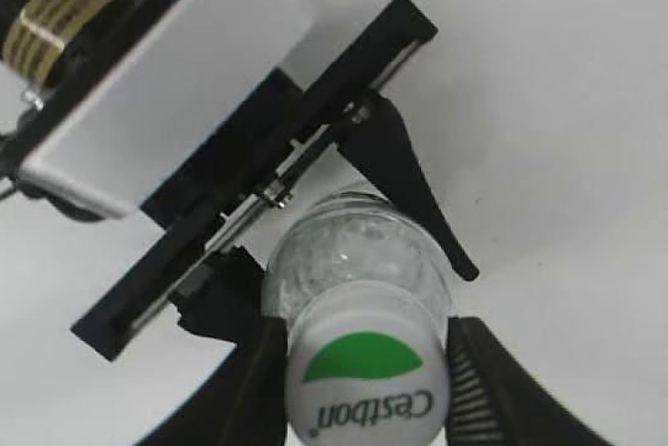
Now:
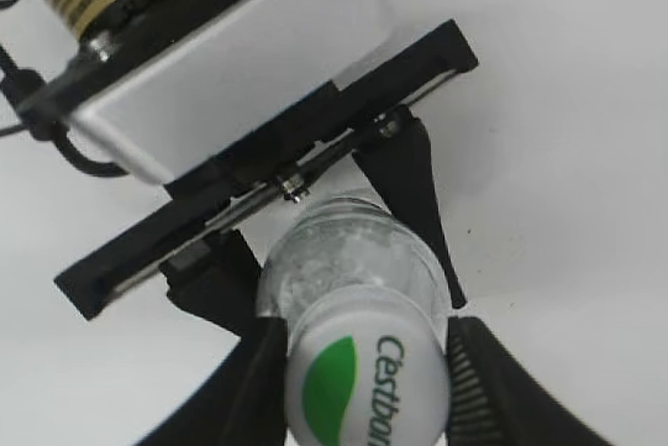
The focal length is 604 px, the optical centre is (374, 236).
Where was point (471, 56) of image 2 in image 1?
[427, 24]
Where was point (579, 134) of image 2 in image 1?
[568, 79]
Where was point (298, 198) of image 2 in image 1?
[282, 203]
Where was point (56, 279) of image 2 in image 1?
[73, 328]
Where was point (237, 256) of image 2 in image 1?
[241, 273]
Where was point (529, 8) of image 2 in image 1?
out of view
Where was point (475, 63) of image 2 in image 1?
[435, 30]
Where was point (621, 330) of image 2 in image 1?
[653, 270]
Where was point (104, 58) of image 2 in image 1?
[40, 106]
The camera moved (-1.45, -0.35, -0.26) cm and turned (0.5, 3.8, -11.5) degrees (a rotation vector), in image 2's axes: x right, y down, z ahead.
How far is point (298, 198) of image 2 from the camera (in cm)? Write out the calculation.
Same point in image 1: (282, 203)
Lens distortion: small
With the camera's turn undone = (282, 203) rotated by (-0.5, -3.8, 11.5) degrees = (249, 186)
Shift in x = 249 − 298 = -49 px
Pixels from centre = 249 − 374 = -125 px
Depth = (focal length × move right − pixels from centre × move ahead) / shift = (604 × (-1.45) − (-125) × (-0.26)) / (-49) = (-875.8 − 32.5) / (-49) = -908.3 / (-49) = 18.5 cm
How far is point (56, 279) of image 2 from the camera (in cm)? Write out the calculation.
Same point in image 1: (73, 328)
Lens distortion: small
With the camera's turn undone = (73, 328) rotated by (-0.5, -3.8, 11.5) degrees = (8, 269)
Shift in x = 8 − 56 = -48 px
Pixels from centre = 8 − 374 = -366 px
Depth = (focal length × move right − pixels from centre × move ahead) / shift = (604 × (-1.45) − (-366) × (-0.26)) / (-48) = (-875.8 − 95.16) / (-48) = -970.96 / (-48) = 20.2 cm
